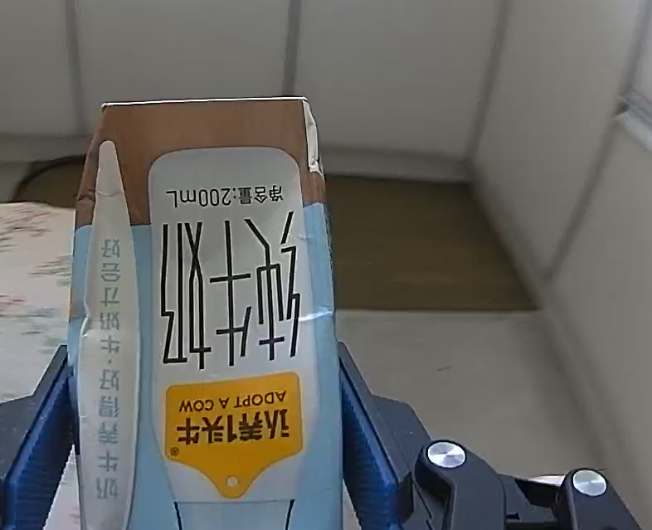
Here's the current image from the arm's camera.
what is distance of the surface at (x=197, y=487) to the camera
Options: 1.6 cm | 2.9 cm | 8.6 cm | 5.0 cm
Answer:
8.6 cm
Checking: how far is the surface at (x=28, y=177) from my camera right now?
Options: 54.2 cm | 151.7 cm | 90.7 cm | 253.9 cm
Answer:
90.7 cm
farther from camera: the surface at (x=405, y=346) or the surface at (x=203, y=90)?
Options: the surface at (x=405, y=346) | the surface at (x=203, y=90)
Answer:
the surface at (x=203, y=90)
Find the real distance, not the image one, between the surface at (x=183, y=82) and the surface at (x=405, y=346).
Options: 59.9 cm | 40.8 cm
Answer:
59.9 cm
Has the surface at (x=183, y=82) got more than 50 cm of space between it and the camera?
Options: No | Yes
Answer:
Yes
What is the depth value of the surface at (x=154, y=304)?
Options: 9.8 cm | 16.0 cm
Answer:
9.8 cm
